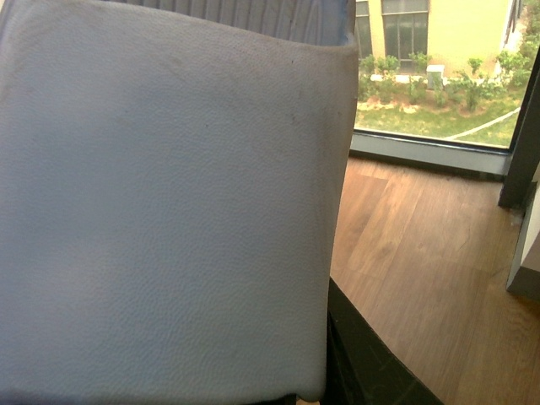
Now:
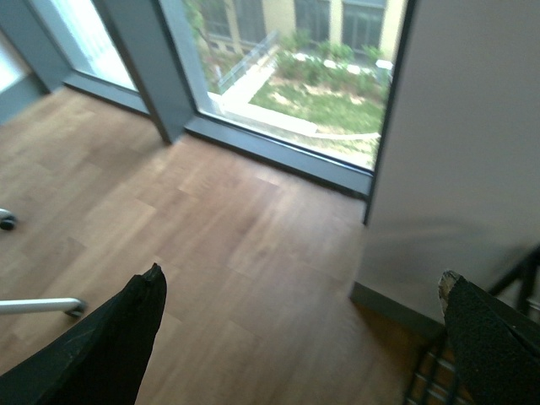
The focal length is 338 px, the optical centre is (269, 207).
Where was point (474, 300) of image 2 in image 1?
on the gripper
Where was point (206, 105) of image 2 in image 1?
hidden
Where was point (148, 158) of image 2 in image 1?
hidden
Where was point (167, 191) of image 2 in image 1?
hidden
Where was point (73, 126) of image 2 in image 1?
hidden
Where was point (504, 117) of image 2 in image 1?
out of view
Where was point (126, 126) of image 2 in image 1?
hidden
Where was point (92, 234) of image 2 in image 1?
hidden
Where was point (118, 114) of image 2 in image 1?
hidden
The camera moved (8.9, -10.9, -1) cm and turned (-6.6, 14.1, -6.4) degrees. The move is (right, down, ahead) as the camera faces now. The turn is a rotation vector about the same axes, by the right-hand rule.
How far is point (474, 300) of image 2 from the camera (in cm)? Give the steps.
Same point in image 1: it moves with the camera, so can't triangulate
Depth ≈ 8.4 cm
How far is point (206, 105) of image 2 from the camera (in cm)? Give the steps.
Same point in image 1: hidden, so can't triangulate
Depth ≈ 128.5 cm
